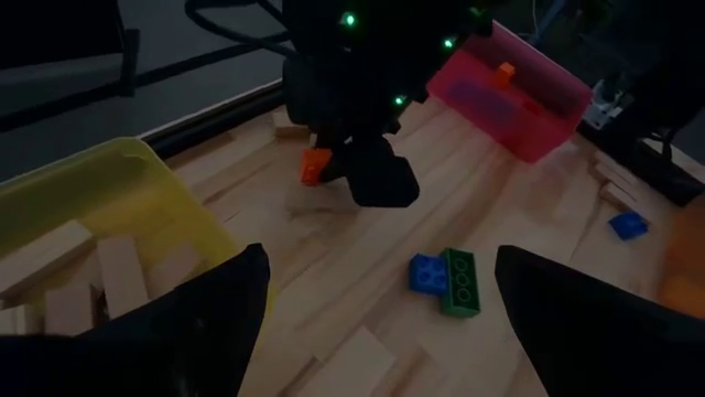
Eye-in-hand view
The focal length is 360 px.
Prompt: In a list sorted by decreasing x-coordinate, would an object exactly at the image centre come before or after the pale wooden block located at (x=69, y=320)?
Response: Before.

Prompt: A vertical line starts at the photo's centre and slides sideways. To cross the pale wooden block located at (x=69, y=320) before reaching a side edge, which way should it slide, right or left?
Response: Left.

